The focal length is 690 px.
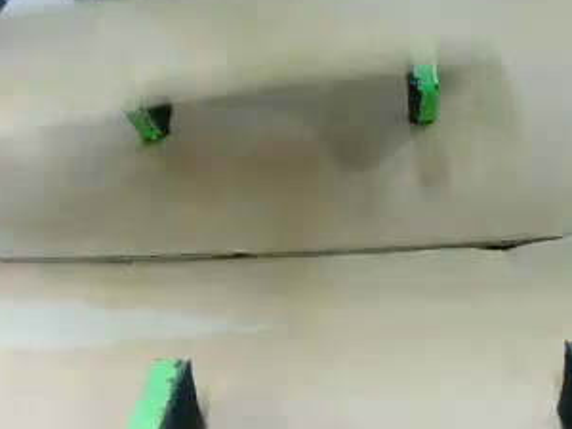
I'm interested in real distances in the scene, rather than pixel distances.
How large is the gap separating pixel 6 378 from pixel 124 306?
0.221ft

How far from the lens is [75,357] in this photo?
306 mm

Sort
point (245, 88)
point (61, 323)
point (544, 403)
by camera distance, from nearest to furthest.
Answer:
point (544, 403), point (61, 323), point (245, 88)

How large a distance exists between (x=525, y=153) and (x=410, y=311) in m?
0.117

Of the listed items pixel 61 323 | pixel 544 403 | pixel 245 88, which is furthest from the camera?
pixel 245 88

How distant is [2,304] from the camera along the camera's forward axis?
1.090 feet

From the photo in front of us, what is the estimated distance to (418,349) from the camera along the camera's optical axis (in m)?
0.282

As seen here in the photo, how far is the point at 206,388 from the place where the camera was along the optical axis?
0.286 metres

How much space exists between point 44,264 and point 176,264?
0.074m

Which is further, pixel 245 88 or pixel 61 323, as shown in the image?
pixel 245 88

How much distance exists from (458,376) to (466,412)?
0.055 ft

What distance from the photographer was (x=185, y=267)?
1.086ft

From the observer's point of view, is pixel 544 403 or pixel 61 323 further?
pixel 61 323

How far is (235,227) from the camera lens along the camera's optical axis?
344 millimetres

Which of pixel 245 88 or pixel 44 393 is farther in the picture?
pixel 245 88

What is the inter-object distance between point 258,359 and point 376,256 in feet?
0.243

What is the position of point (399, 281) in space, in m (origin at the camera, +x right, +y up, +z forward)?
(0.051, -0.030, 0.308)

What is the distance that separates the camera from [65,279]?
0.337 metres

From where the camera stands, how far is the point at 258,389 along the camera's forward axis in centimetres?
28.1

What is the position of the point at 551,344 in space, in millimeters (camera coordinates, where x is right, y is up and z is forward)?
(111, -56, 273)

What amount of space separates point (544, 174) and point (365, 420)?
0.529ft

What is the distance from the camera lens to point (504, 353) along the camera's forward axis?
0.274 metres

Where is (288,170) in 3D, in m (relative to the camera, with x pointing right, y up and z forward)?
(0.001, 0.023, 0.366)
